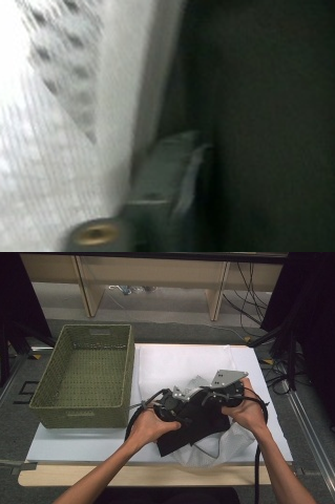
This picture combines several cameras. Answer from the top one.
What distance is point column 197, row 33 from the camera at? Estimated at 0.153 m.
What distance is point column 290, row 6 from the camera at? Estimated at 0.150 m.
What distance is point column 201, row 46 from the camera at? Estimated at 0.152 m.
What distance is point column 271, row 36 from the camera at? Estimated at 0.146 m.
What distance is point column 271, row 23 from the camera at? Estimated at 0.148 m.
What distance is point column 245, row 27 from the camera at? Estimated at 0.148 m.
